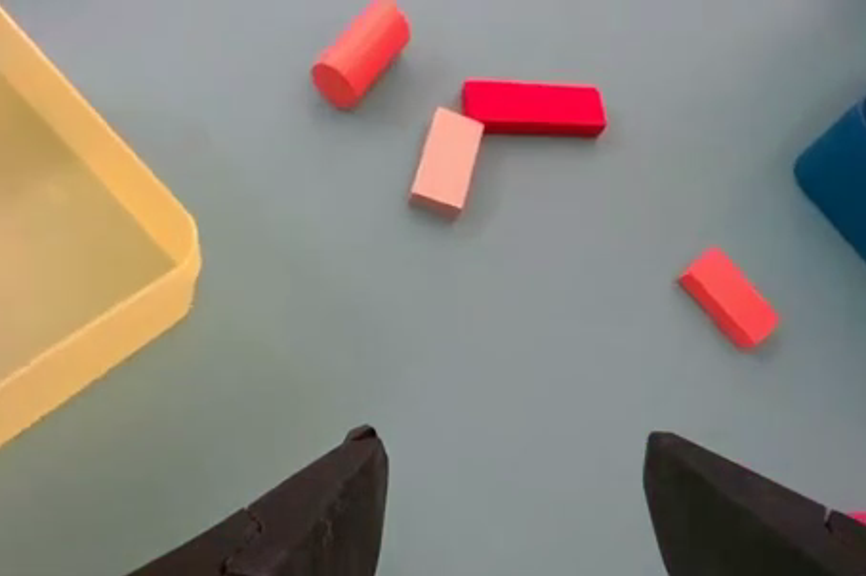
Distance from the end of the fingers to the red bar located at x=533, y=109, please.
Around 313 mm

Please say if the salmon bar located at x=447, y=157 is on the left or right of the tool.
Left

How far left/right, up/down and in/out from the fingertips is the orange cylinder located at x=357, y=54?
Left 70 mm, up 93 mm and forward 278 mm

Sideways adjustment for the orange bar located at x=725, y=298?
Right 148 mm

would 360 mm of forward travel leave the gripper short of the orange bar located at x=725, y=298
No

Quick one: depth of the salmon bar located at x=447, y=157?
Around 349 mm

